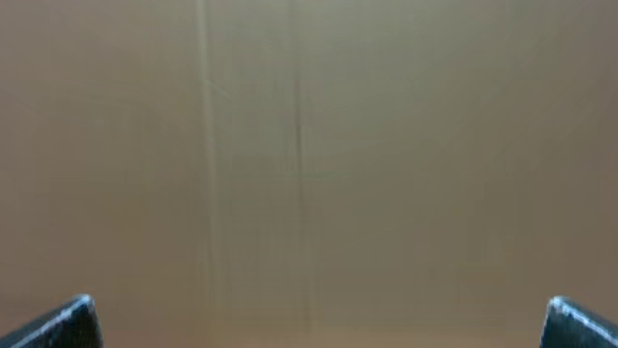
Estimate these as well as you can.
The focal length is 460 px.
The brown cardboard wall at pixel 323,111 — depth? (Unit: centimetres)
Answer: 63.2
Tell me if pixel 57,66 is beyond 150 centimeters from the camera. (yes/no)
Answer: No.
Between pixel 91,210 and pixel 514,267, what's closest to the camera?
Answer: pixel 514,267
